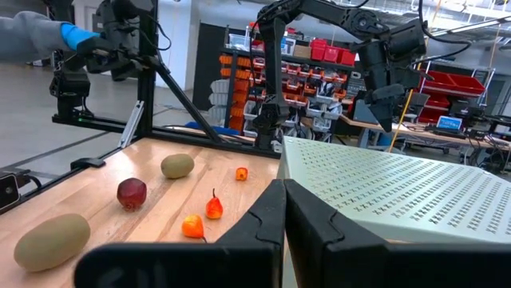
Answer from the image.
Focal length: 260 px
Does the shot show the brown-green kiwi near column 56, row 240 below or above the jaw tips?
below
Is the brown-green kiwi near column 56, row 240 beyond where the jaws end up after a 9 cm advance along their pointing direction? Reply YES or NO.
YES
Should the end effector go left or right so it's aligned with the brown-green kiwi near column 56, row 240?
left
